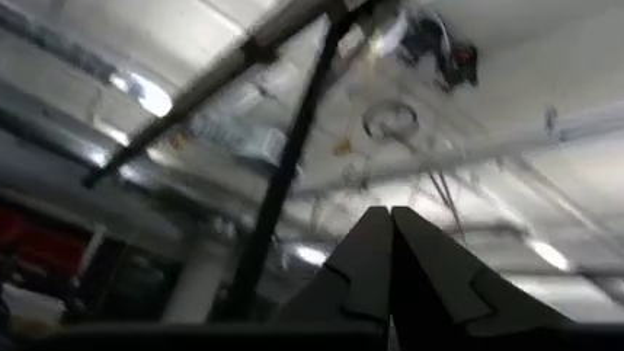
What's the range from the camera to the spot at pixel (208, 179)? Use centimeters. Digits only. 382.0
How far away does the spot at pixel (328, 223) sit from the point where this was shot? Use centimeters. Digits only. 392.1
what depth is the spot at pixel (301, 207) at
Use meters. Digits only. 3.820
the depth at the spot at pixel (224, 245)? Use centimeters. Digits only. 415.8
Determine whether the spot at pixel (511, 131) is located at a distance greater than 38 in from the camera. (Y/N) Y.
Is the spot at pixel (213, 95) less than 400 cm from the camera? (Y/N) Y.
